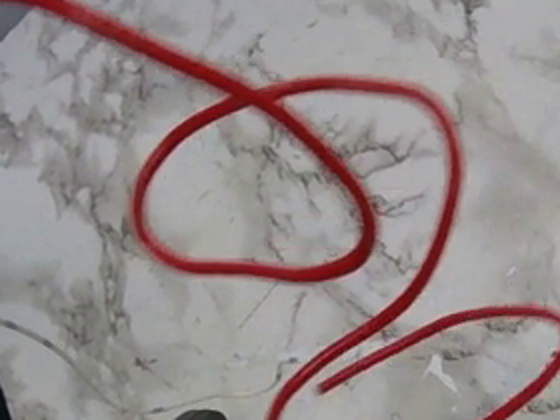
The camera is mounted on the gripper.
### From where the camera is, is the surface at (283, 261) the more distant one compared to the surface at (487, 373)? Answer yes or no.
yes

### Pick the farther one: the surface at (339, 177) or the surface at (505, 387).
My answer is the surface at (339, 177).

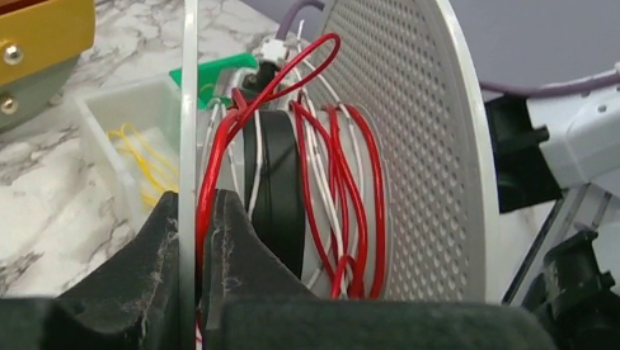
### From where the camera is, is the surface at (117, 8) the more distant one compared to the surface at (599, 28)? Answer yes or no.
yes

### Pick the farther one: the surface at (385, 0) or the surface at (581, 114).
My answer is the surface at (581, 114).

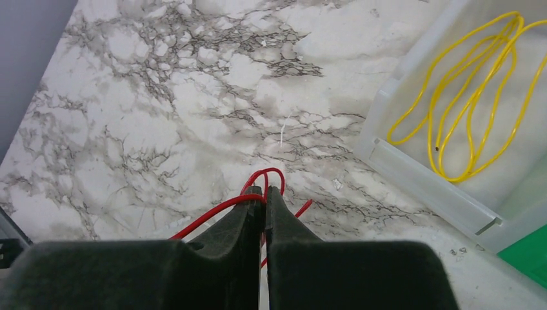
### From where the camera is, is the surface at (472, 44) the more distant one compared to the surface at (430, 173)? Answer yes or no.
yes

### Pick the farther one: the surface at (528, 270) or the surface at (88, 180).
My answer is the surface at (88, 180).

